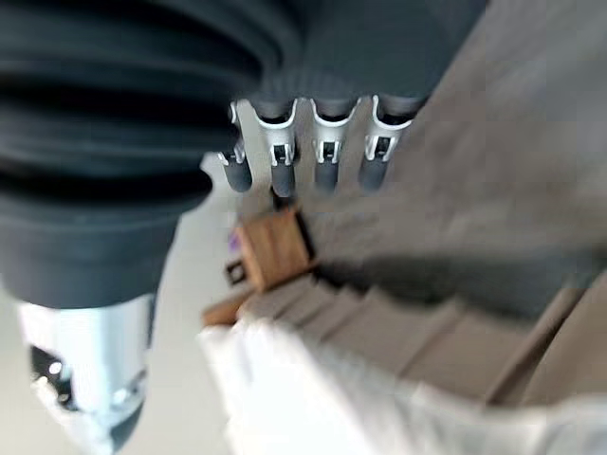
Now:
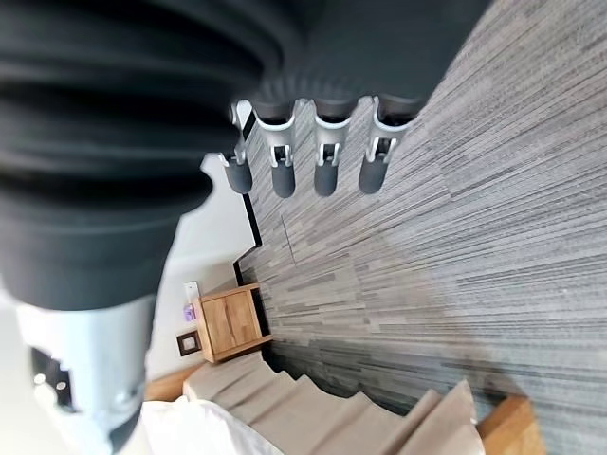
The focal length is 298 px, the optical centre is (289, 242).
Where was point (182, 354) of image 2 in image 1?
[232, 283]
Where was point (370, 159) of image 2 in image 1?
on the gripper
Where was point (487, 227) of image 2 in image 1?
out of view
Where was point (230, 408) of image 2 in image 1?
[293, 328]
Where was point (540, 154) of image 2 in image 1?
out of view
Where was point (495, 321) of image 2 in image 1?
out of view
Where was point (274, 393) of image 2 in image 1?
[339, 311]
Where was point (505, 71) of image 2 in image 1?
out of view
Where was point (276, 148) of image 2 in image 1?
on the gripper
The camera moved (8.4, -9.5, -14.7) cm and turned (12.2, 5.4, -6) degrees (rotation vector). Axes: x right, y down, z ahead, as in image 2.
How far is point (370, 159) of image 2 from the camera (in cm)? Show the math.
In image 1: it moves with the camera, so can't triangulate
Depth by eye ≈ 13.7 cm
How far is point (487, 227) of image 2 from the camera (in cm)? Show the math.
In image 1: out of view, so can't triangulate
Depth by eye ≈ 63.9 cm
